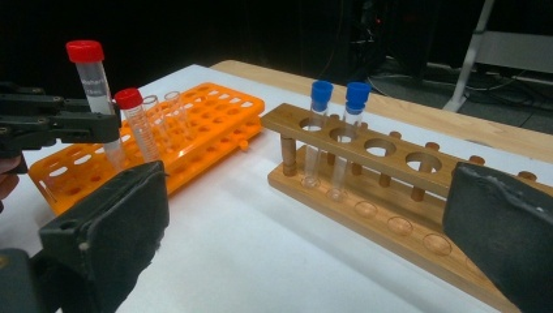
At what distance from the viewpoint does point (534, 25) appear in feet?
4.680

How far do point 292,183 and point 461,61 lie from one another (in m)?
2.120

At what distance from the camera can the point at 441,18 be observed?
1818 mm

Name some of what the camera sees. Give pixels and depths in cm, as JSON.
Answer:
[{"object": "wooden rack", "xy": [390, 189], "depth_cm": 26.8}]

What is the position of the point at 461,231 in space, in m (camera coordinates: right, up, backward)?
(0.053, -0.022, -0.081)

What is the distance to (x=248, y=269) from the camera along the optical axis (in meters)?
0.234

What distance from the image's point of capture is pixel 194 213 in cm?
28.7

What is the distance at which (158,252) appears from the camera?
0.253 m

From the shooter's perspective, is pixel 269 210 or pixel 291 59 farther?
pixel 291 59

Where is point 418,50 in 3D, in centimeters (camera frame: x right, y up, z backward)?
(77.6, 57.8, -153.8)

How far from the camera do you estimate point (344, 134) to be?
0.222 meters

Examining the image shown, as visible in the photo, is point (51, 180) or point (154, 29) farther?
point (154, 29)

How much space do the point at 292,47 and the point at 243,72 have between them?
104.6 centimetres

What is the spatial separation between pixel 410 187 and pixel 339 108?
0.612 feet

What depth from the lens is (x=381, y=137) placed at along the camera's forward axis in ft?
0.706

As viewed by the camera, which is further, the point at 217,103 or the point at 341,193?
the point at 217,103

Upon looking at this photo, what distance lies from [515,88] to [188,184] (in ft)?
6.725

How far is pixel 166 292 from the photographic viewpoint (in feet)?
0.734
